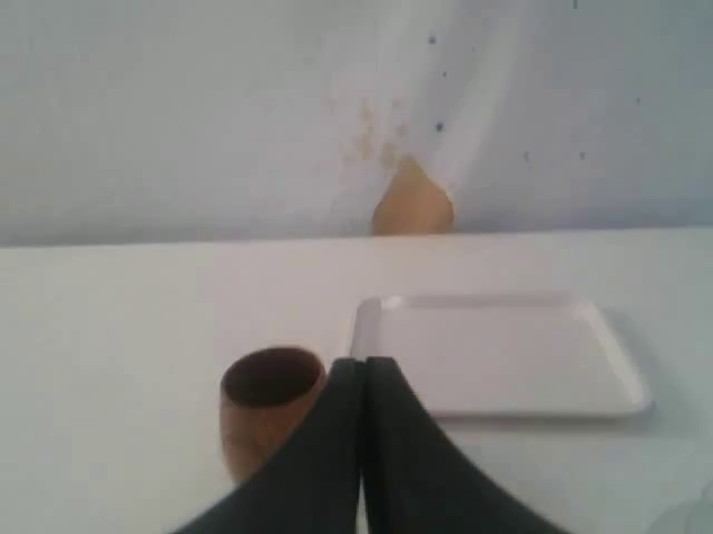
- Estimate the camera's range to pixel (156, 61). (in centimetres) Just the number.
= 69.8
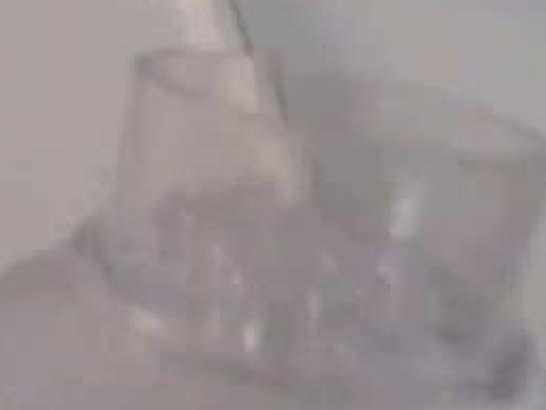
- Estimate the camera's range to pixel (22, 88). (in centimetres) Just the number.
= 29.7
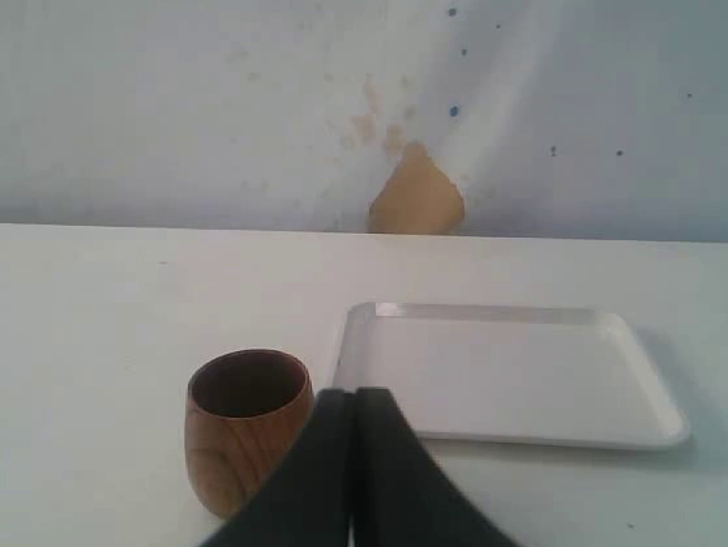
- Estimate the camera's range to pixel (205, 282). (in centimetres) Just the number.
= 62.5
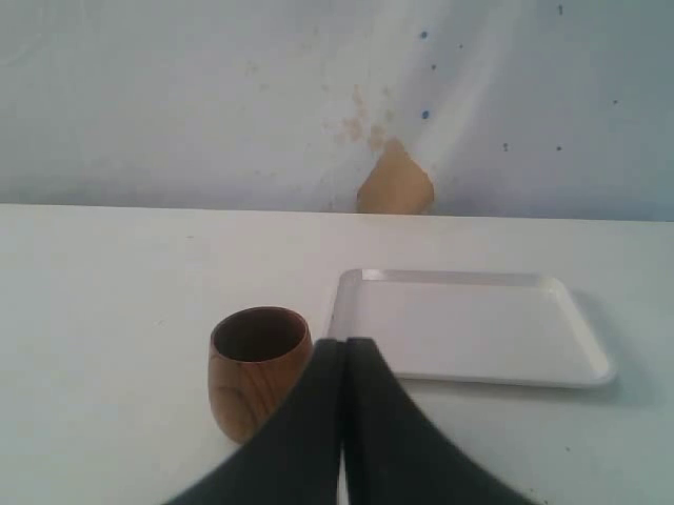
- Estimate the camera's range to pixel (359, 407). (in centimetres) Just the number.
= 8.6
